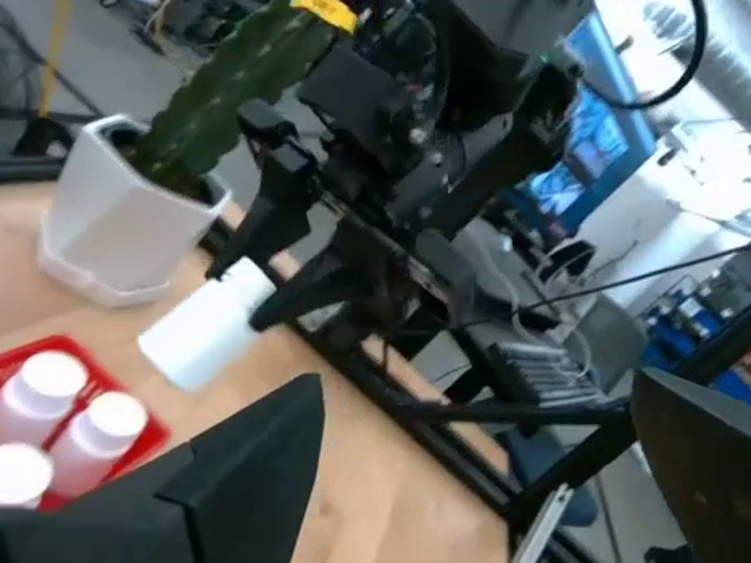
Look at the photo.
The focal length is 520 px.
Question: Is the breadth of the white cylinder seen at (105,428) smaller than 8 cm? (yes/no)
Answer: yes

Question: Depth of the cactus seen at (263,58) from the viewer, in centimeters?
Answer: 44.3 cm

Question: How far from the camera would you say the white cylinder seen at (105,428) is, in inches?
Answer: 13.2 in

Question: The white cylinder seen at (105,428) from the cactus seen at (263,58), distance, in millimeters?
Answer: 315 mm

